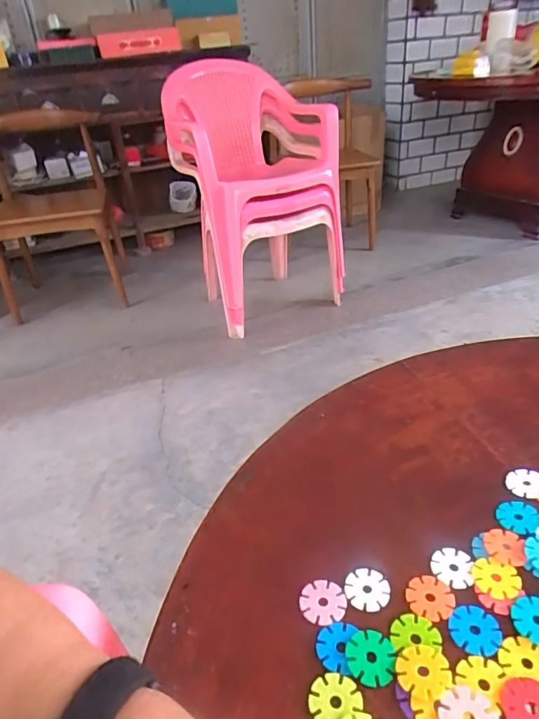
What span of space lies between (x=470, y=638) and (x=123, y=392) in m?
1.264

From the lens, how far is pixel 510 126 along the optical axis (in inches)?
77.17

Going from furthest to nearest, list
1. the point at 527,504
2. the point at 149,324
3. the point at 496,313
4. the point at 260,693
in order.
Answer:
the point at 149,324
the point at 496,313
the point at 527,504
the point at 260,693

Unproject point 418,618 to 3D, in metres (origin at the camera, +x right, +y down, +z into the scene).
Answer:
(0.100, 0.174, 0.325)

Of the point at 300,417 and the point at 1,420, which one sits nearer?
the point at 300,417

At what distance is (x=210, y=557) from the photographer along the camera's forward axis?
380 mm

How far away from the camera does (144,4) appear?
197.7cm

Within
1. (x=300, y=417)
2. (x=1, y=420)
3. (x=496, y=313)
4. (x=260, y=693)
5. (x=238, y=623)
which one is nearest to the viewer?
(x=260, y=693)

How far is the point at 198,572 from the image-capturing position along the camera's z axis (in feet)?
1.214

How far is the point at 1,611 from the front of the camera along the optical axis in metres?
0.249

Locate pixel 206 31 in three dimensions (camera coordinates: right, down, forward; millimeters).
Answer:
(-262, -1369, 2014)

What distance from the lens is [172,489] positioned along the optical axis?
1.153 meters

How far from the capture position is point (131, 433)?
51.56 inches

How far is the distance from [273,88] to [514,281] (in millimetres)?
1121

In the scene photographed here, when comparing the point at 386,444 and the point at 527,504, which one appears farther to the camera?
the point at 386,444

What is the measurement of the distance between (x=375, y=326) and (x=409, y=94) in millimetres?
1496

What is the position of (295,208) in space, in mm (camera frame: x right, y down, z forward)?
(84, -484, 1545)

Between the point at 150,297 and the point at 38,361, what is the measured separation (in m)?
0.575

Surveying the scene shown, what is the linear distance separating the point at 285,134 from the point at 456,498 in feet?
5.453

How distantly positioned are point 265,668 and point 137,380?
50.83 inches

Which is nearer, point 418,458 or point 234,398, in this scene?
point 418,458

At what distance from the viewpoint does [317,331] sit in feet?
5.499

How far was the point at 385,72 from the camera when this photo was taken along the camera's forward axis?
248.2 centimetres
